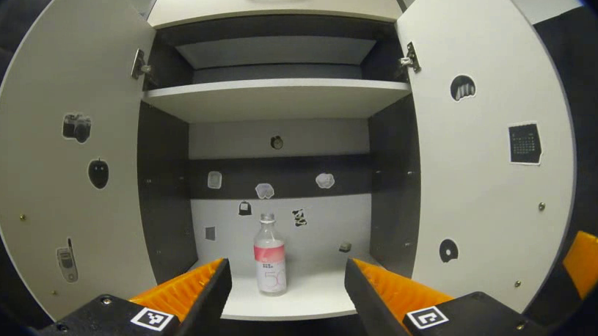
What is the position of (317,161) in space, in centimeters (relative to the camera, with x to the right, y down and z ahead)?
(4.7, -1.8, 59.6)

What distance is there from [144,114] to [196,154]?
0.248m

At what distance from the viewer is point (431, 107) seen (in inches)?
12.16

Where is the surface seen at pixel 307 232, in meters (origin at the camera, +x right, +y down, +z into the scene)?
(0.024, 0.196, 0.602)

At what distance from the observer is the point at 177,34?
0.355 metres

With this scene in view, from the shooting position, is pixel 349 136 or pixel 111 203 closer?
pixel 111 203

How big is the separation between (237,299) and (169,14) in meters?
0.663

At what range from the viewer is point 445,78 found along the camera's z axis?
260mm

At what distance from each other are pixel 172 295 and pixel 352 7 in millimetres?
499

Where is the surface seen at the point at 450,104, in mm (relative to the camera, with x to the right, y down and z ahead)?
(208, -95, 261)

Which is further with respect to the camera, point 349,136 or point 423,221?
point 349,136

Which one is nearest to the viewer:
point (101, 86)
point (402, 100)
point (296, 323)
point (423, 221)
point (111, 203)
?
point (101, 86)

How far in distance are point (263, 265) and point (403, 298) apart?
0.366 m

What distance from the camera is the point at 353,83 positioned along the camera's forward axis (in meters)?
0.366

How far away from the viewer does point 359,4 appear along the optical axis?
327mm

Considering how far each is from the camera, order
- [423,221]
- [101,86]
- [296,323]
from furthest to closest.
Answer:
[296,323]
[423,221]
[101,86]

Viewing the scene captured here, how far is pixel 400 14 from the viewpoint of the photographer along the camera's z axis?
33.4cm

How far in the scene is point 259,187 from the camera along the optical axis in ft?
1.940

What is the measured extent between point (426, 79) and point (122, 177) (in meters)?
0.497

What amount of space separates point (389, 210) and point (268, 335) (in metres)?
0.458

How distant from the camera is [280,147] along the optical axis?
0.592 m

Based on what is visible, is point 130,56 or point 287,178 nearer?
point 130,56

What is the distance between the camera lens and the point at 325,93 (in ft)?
1.311
